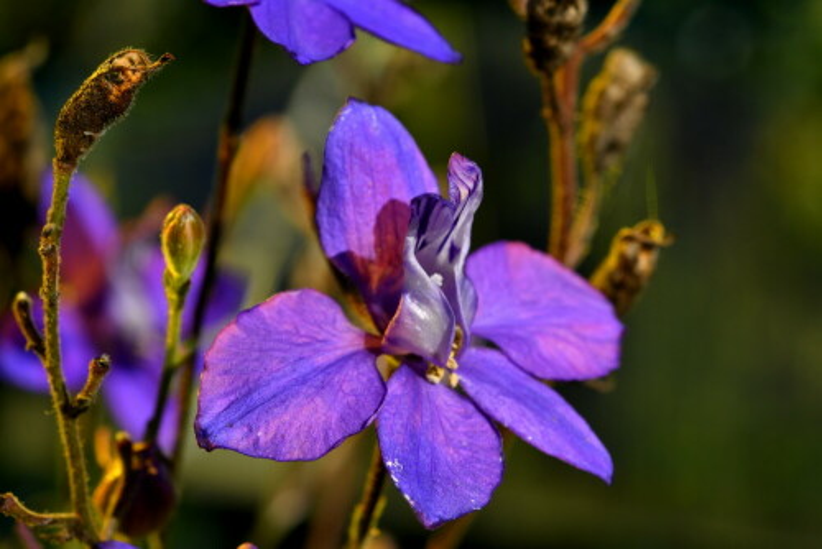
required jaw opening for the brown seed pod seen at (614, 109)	0.6 centimetres
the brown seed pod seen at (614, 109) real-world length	1.2 centimetres
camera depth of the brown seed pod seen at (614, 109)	18.6 centimetres
